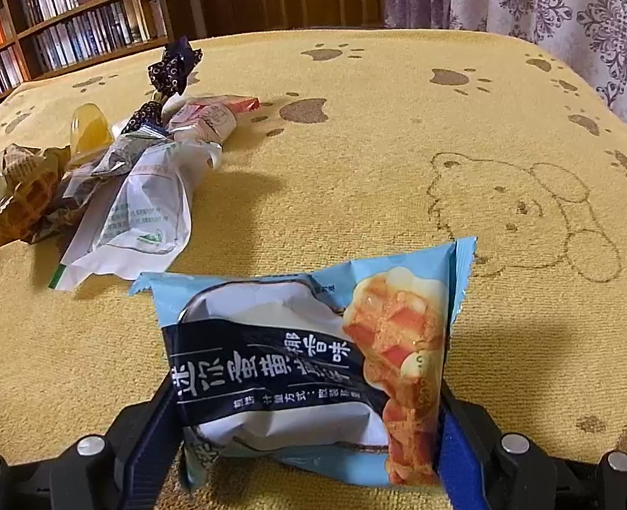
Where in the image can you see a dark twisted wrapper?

(171,69)

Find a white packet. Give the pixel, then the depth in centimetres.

(143,210), 17.1 cm

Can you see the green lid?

No.

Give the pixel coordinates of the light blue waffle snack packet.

(307,355)

